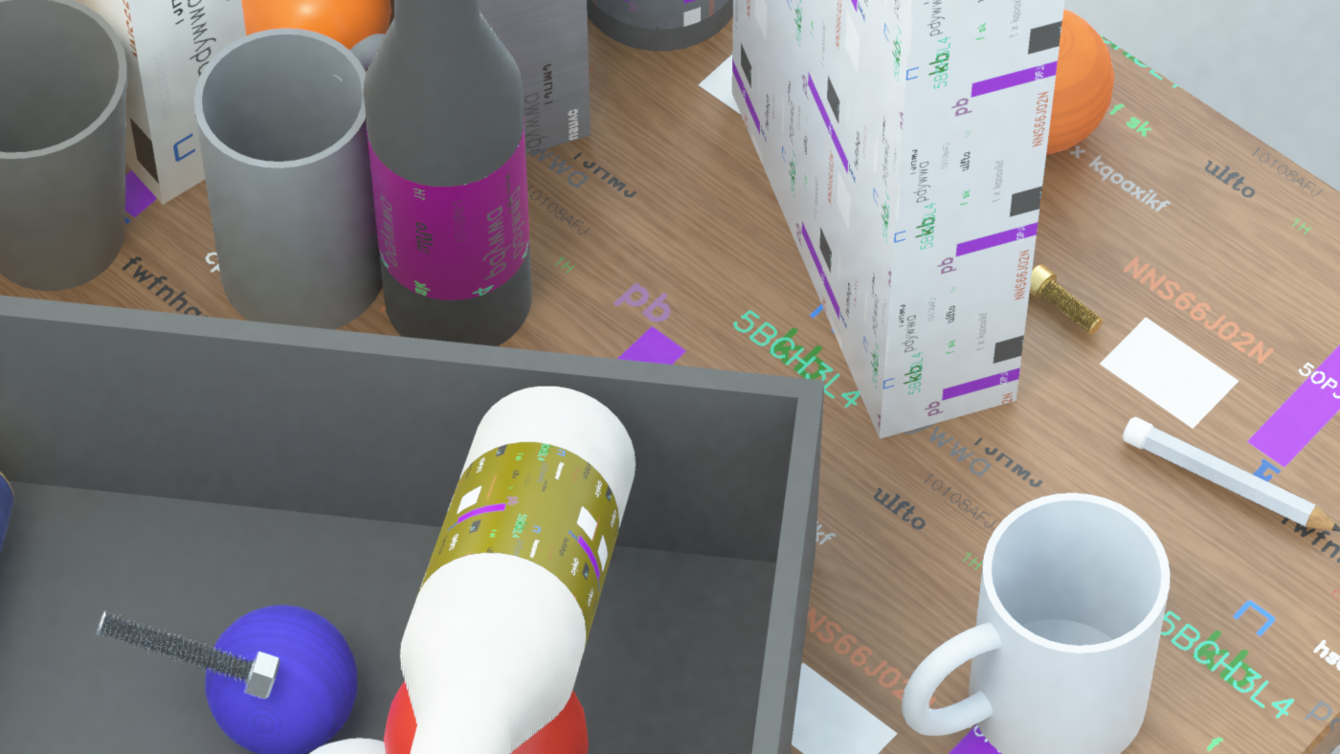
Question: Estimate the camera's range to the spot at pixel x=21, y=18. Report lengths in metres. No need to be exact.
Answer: 1.7m

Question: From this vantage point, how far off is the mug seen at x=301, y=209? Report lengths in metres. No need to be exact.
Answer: 1.6m

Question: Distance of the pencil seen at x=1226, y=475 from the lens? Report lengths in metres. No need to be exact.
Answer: 1.6m

